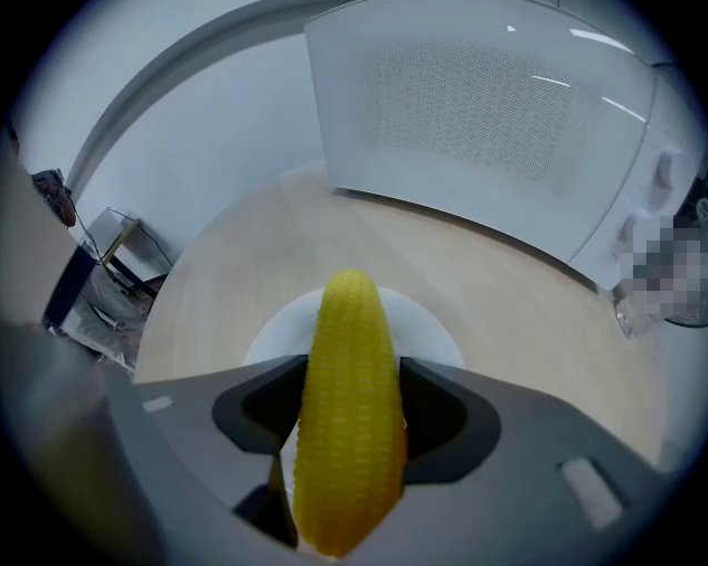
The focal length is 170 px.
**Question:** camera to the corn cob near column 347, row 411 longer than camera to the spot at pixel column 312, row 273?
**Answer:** No.

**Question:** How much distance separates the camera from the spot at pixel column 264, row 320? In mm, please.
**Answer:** The spot at pixel column 264, row 320 sits about 142 mm away.

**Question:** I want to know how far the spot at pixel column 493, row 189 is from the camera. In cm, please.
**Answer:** Around 13.3 cm.

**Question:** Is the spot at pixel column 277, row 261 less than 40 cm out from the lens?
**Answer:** Yes.

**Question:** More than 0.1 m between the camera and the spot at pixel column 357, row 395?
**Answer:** No.

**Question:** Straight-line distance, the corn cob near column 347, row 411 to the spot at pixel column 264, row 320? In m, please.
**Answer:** That's roughly 0.113 m.

